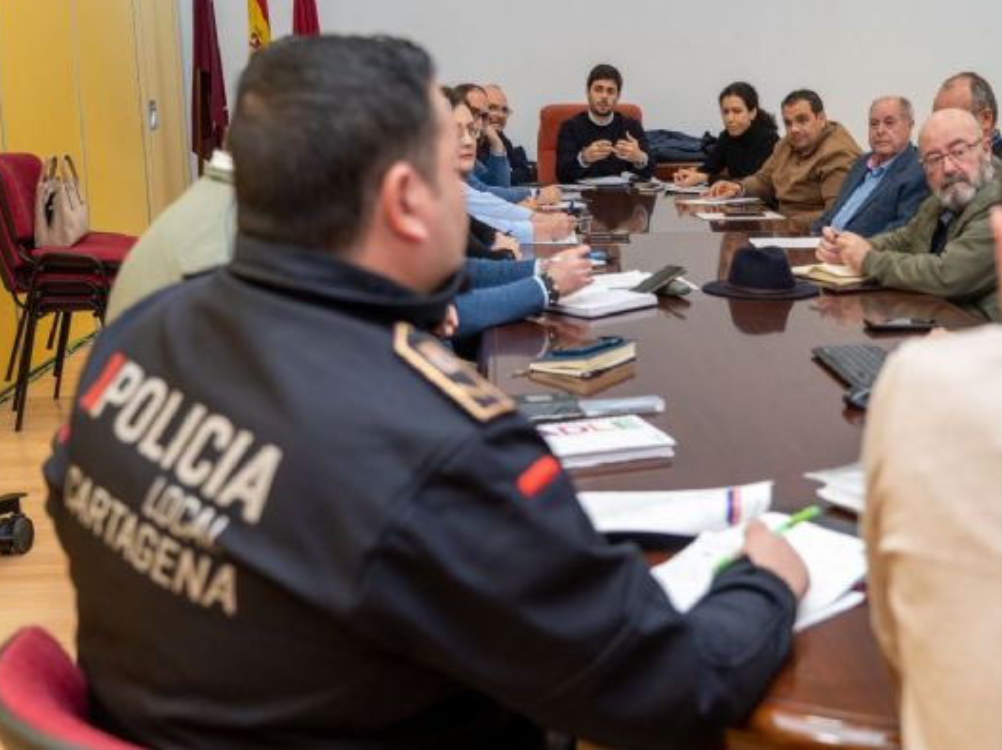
Find the distance between the black keyboard seen at column 852, row 362 and the black fedora hat seen at column 761, row 276.

Straight line: 0.85 m.

Find the distance between the surface at column 947, row 539 and the surface at column 84, row 294.

Straight line: 4.32 m.

Find the distance between the surface at column 395, row 391 and the surface at column 210, row 434.

Straight line: 0.26 m.

